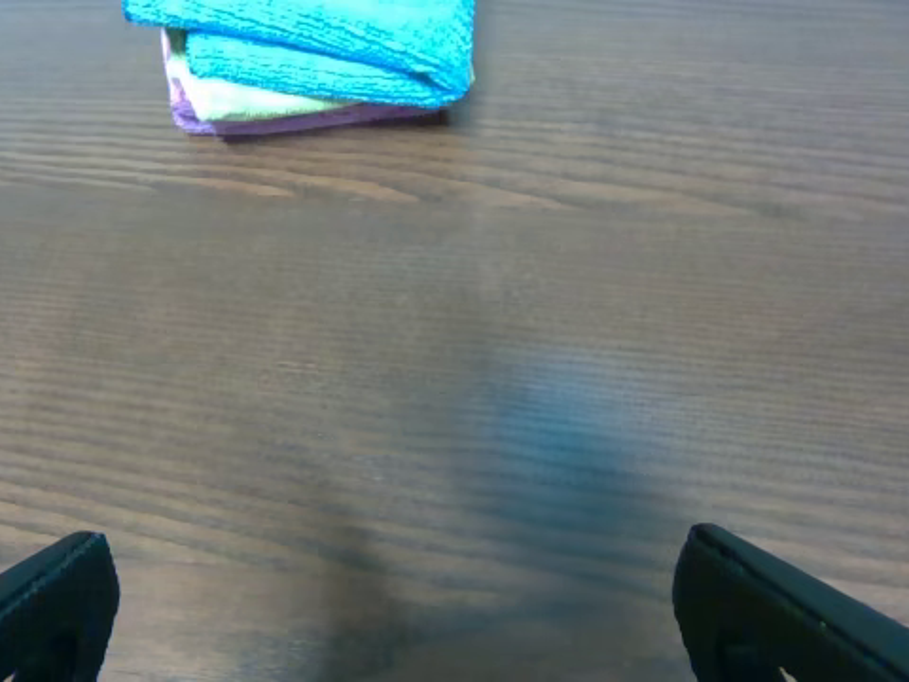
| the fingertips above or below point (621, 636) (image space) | above |
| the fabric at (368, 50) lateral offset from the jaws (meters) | left 0.006 |
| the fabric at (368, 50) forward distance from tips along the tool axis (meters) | 0.237 |
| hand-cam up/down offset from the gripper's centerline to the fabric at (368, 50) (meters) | up 0.069 |
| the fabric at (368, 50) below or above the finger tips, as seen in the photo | above |
